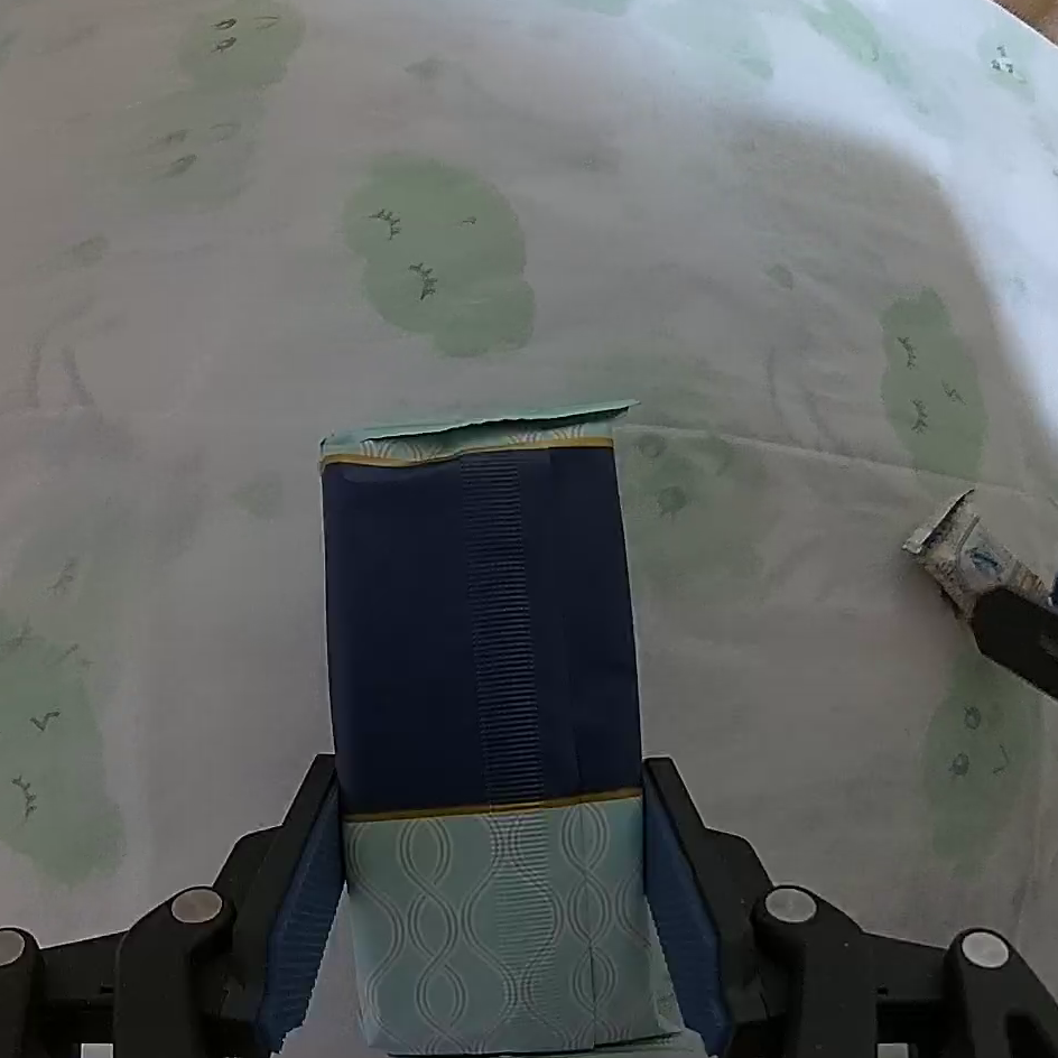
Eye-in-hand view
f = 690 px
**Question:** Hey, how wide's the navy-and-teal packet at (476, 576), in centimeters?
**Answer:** 4.9 cm

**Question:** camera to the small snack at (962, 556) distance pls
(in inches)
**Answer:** 6.1 in

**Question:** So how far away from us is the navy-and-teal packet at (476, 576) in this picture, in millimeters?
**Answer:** 110 mm

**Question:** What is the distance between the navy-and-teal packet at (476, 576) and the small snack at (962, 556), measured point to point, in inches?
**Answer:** 5.4 in

